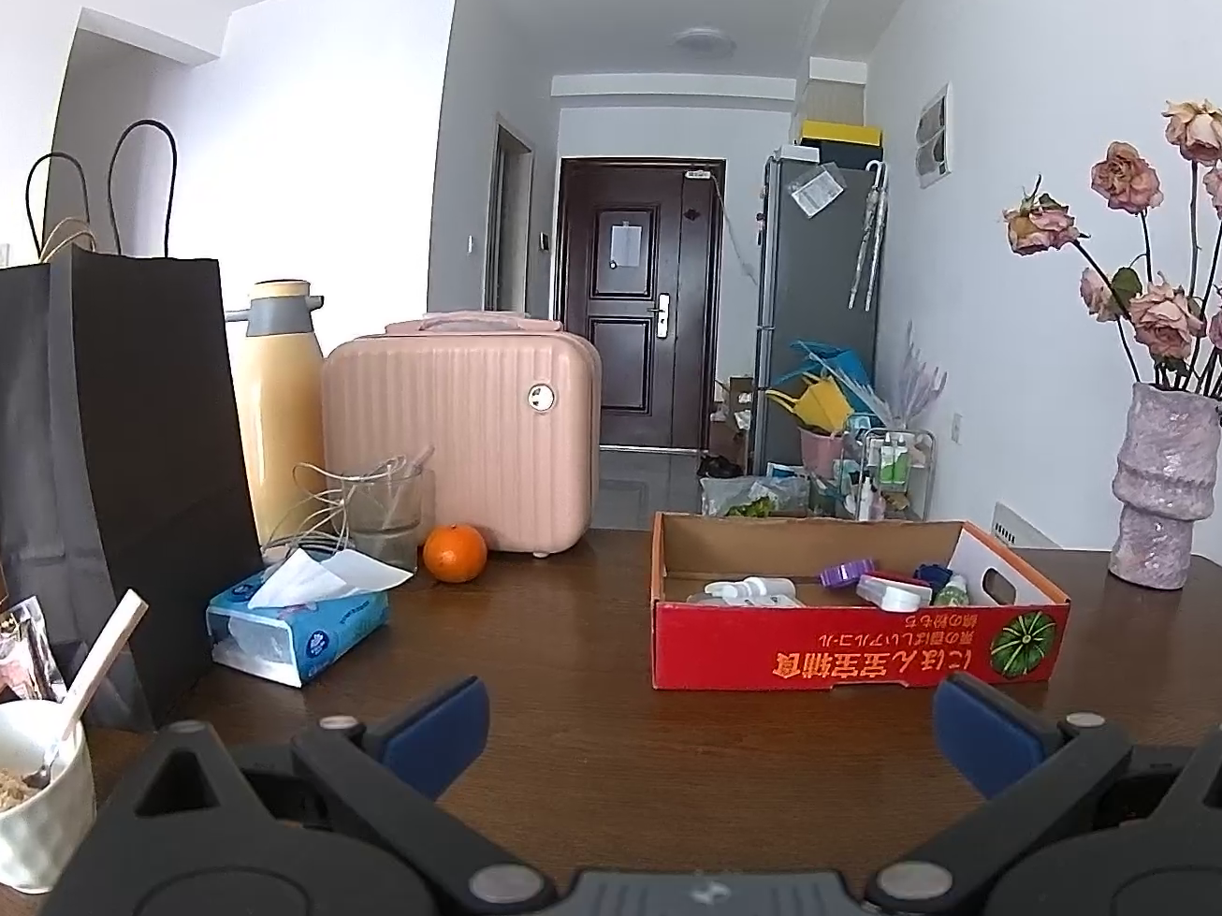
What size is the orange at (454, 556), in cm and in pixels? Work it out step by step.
True size ≈ 5.6 cm
Opposite edges: (454, 525), (454, 582)
Apparent size = 582 - 525 = 57 px
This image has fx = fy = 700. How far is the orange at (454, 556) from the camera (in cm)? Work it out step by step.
Depth = focal length × true size / apparent size = 700 × 5.6 / 57 = 68.8 cm
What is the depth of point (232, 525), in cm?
51.0
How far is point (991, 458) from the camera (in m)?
1.844
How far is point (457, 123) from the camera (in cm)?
271.8
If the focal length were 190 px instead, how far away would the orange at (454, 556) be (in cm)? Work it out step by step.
Depth = focal length × true size / apparent size = 190 × 5.6 / 57 = 18.7 cm
